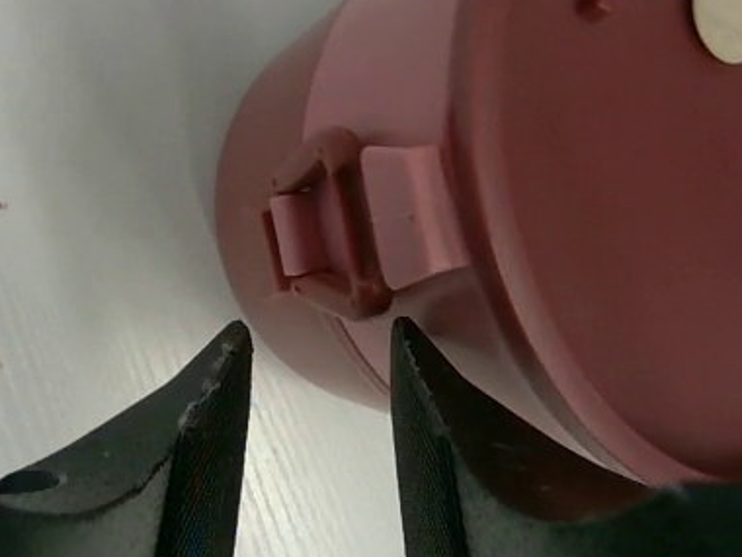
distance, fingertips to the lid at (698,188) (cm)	8.0
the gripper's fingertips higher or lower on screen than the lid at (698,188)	lower
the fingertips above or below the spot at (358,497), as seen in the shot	above
